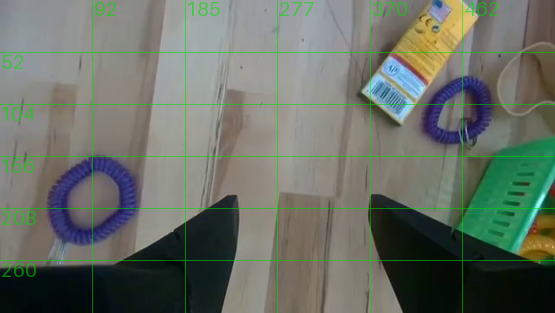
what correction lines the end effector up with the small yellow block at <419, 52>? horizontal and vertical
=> right: 8.1 centimetres, then up: 5.5 centimetres
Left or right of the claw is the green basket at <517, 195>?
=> right
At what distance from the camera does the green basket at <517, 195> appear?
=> 17.3 centimetres
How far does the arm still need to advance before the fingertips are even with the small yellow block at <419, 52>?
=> 10.6 centimetres
